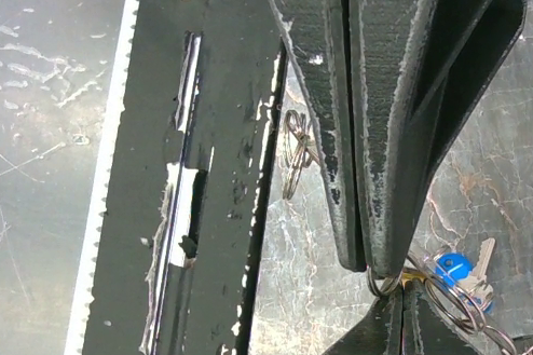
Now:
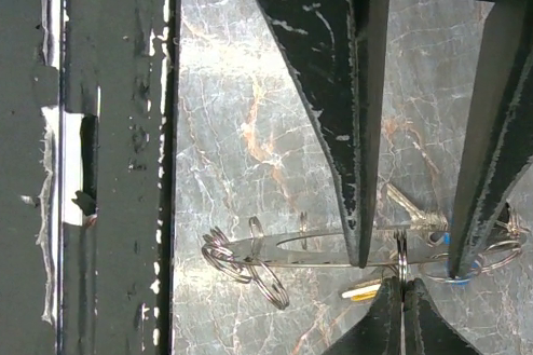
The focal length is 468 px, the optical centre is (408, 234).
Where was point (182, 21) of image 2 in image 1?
[286, 90]
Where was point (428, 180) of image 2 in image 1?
[506, 238]
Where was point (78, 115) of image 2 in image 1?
[193, 171]
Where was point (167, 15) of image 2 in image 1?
[274, 86]
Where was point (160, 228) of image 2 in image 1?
[246, 273]
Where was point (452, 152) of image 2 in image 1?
[532, 210]
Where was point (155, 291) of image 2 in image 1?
[235, 333]
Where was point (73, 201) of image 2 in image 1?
[179, 244]
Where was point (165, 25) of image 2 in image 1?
[272, 94]
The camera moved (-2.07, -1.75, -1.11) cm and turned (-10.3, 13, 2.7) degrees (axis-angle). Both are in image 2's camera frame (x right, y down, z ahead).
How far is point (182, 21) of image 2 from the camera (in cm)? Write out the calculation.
Same point in image 1: (286, 90)
Lens distortion: small
With the camera's turn undone = (286, 90) rotated by (10.3, -13, -2.7) degrees = (137, -19)
Parallax in x = 137 - 182 = -45 px
Pixels from centre = 137 - 408 = -271 px
Depth = (focal length × move right - pixels from centre × move ahead) / parallax = (468 × (-2.07) - (-271) × (-1.11)) / (-45) = (-968.76 - 300.81) / (-45) = -1269.57 / (-45) = 28.2 cm
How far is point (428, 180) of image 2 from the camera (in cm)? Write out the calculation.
Same point in image 1: (506, 238)
Lens distortion: small
With the camera's turn undone = (506, 238) rotated by (10.3, -13, -2.7) degrees = (397, 151)
Parallax in x = 397 - 428 = -31 px
Pixels from centre = 397 - 408 = -11 px
Depth = (focal length × move right - pixels from centre × move ahead) / parallax = (468 × (-2.07) - (-11) × (-1.11)) / (-31) = (-968.76 - 12.21) / (-31) = -980.97 / (-31) = 31.6 cm
